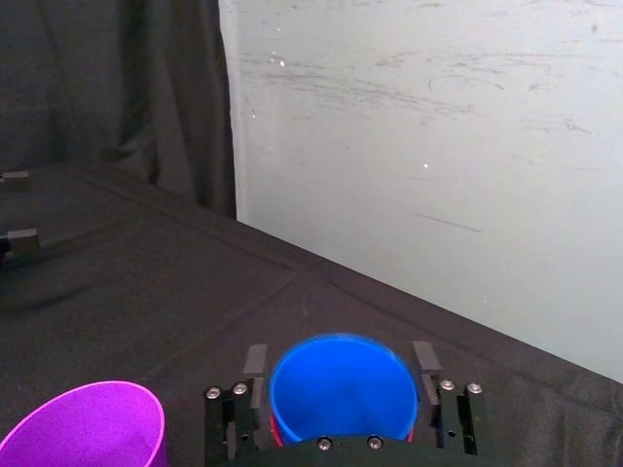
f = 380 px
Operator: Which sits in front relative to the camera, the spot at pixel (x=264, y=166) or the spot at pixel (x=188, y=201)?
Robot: It looks like the spot at pixel (x=188, y=201) is nearer.
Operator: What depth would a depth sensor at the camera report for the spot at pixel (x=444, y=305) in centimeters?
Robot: 70.7 cm, roughly.
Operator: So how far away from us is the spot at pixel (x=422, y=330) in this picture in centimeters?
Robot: Its depth is about 34.3 cm.
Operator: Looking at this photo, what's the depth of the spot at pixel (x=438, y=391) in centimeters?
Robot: Somewhere near 15.2 cm.
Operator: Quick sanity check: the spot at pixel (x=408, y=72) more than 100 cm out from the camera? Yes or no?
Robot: No.
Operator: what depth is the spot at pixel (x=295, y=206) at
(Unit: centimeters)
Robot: Around 85.1 cm.
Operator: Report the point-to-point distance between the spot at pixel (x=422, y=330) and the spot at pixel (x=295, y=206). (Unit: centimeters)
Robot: Close to 54.9 cm.
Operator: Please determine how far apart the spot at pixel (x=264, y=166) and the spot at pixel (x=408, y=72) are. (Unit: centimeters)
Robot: 38.4 cm
